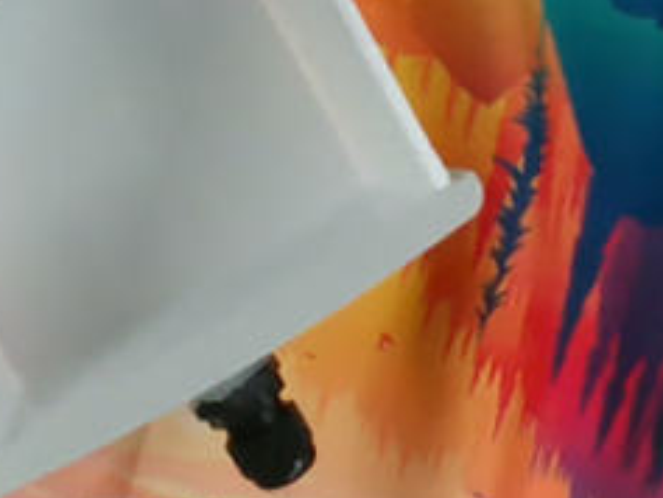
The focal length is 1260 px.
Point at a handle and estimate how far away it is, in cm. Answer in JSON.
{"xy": [261, 426], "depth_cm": 36.7}
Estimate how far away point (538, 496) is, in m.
0.446
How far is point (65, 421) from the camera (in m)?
0.365
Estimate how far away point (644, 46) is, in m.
0.442
